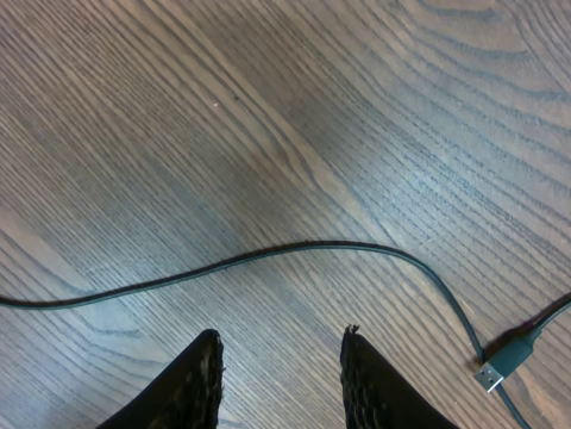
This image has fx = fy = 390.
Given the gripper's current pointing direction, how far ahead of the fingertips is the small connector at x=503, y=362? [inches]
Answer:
3.9 inches.
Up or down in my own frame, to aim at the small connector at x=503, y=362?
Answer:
Down.
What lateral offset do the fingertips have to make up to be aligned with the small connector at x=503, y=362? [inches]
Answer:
5.2 inches to the right.
